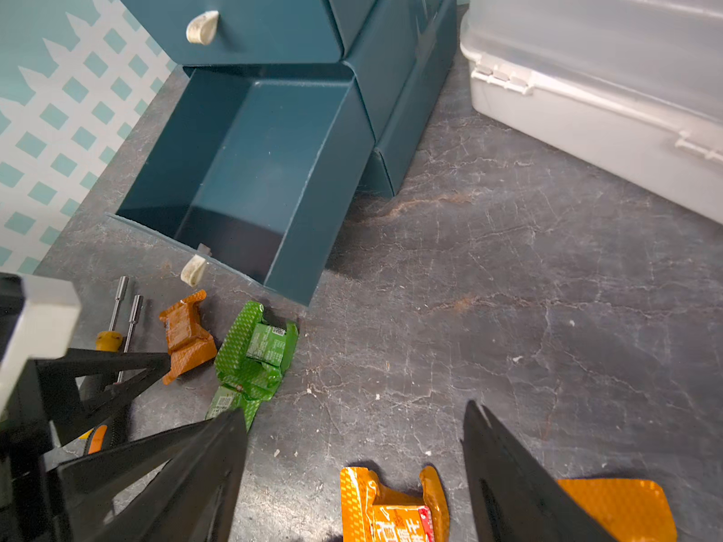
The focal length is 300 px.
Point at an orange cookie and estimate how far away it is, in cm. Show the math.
Position in the image: (390, 507)
Edge pixels: (342, 504), (447, 503)
Span in the image = sqrt((447 - 342)**2 + (504 - 503)**2) = 105 px
Actual span ~ 7.5 cm
Distance from the camera = focal length * actual span / span in the image = 300 * 7.5 / 105 = 21.4 cm
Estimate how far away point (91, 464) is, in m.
0.152
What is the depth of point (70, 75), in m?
0.547
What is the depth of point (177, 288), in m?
0.391
